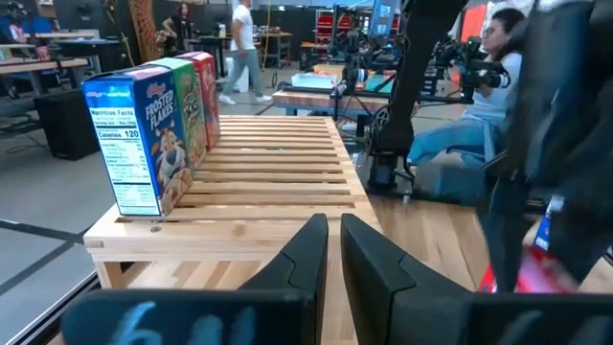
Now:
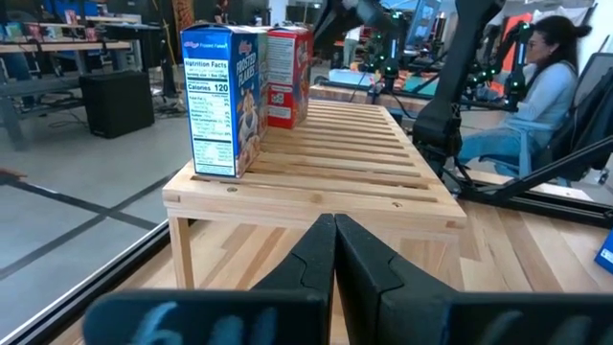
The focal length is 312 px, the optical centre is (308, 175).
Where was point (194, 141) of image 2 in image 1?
[114, 185]
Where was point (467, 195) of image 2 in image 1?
[419, 195]
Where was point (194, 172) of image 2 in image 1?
[120, 214]
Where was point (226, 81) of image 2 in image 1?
[135, 127]
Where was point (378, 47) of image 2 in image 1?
[339, 49]
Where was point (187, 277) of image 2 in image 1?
hidden
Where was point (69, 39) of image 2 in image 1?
[20, 60]
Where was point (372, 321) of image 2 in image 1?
on the gripper
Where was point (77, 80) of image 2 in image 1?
[32, 103]
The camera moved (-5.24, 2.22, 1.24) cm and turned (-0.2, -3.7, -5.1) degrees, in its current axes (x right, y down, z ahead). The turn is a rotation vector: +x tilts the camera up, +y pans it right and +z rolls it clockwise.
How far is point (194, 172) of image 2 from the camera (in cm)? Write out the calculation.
Same point in image 1: (120, 214)
Lens distortion: small
Without the rotation = (120, 214) rotated by (0.2, 3.7, 5.1) degrees = (144, 196)
Parallax in x = 144 - 194 = -50 px
Pixels from centre = 144 - 308 = -164 px
Depth = (focal length * move right - pixels from centre * move ahead) / parallax = (312 * (-5.24) - (-164) * 1.24) / (-50) = (-1634.88 - (-203.36)) / (-50) = -1431.52 / (-50) = 28.6 cm
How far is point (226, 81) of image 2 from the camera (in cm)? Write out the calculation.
Same point in image 1: (135, 127)
Lens distortion: small
Without the rotation = (135, 127) rotated by (0.2, 3.7, 5.1) degrees = (165, 114)
Parallax in x = 165 - 226 = -61 px
Pixels from centre = 165 - 308 = -143 px
Depth = (focal length * move right - pixels from centre * move ahead) / parallax = (312 * (-5.24) - (-143) * 1.24) / (-61) = (-1634.88 - (-177.32)) / (-61) = -1457.56 / (-61) = 23.9 cm
